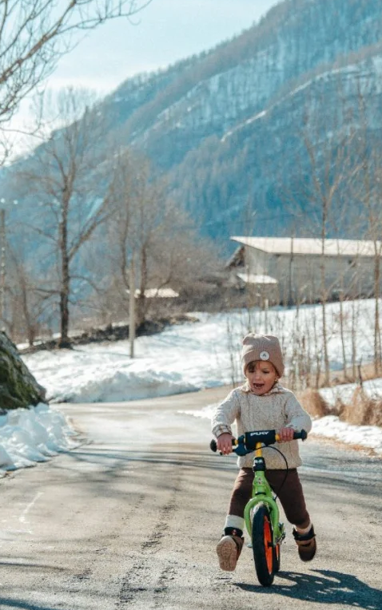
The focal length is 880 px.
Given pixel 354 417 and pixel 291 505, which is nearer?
pixel 291 505

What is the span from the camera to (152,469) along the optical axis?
10.6 m

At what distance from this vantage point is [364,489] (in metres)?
8.75

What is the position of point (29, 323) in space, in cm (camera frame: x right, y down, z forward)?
(-1121, 130, 6109)

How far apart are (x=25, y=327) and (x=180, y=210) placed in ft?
62.7

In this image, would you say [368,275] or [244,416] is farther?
[368,275]

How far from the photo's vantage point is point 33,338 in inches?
2426

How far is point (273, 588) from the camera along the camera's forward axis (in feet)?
15.9

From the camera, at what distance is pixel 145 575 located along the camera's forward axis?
4.92m

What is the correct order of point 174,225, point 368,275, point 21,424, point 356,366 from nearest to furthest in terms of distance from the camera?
1. point 21,424
2. point 356,366
3. point 368,275
4. point 174,225

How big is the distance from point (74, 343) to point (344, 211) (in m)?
36.0

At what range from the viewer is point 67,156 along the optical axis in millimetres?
59936

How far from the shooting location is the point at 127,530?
6423 mm

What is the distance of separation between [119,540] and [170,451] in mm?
7458

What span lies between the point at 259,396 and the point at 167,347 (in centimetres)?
5075

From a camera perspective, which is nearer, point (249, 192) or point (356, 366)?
point (249, 192)

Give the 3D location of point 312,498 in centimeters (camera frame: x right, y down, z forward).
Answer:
(113, 180, 815)

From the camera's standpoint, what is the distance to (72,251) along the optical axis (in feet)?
192

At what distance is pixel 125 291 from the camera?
6610 centimetres

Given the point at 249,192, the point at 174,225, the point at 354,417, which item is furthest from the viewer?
the point at 174,225

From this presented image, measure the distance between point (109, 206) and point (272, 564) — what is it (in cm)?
5792

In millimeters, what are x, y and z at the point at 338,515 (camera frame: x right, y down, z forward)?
(1213, 1732, 7234)

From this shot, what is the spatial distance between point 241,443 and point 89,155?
57.1 m
